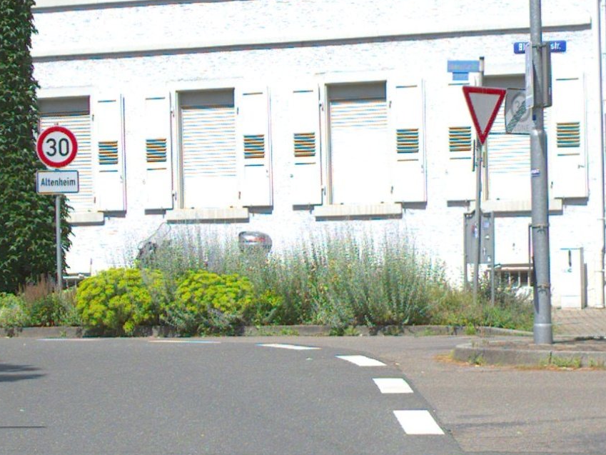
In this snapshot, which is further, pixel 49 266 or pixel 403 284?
pixel 49 266

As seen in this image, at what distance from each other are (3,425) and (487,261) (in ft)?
69.0

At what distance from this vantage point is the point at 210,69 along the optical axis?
39260mm

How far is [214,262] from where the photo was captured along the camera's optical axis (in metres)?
32.3

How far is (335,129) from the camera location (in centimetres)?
3839

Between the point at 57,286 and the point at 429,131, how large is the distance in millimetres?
7386

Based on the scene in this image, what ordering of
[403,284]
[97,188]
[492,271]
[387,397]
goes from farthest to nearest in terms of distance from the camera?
[492,271]
[97,188]
[403,284]
[387,397]

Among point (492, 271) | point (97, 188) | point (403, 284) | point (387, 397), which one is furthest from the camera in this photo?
point (492, 271)

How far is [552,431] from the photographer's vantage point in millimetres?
16326

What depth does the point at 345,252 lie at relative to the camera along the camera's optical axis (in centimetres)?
3262

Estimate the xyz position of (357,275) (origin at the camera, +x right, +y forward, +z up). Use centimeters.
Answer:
(69, 3099, -60)

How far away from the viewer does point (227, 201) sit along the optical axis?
3923 cm

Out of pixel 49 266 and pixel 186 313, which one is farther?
pixel 49 266

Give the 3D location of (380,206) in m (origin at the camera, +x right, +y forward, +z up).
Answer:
(1.20, 38.22, 0.32)

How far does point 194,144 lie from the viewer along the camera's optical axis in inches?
1549

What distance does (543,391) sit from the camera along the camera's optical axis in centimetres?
1916

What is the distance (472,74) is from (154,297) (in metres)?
7.88

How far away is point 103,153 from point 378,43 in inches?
248

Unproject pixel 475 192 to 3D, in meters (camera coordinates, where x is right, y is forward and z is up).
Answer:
(2.64, 37.58, 0.54)

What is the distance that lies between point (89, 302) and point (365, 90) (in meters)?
7.59

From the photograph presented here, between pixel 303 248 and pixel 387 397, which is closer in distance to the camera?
pixel 387 397

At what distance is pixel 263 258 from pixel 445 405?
14624 mm

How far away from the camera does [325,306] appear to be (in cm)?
3129
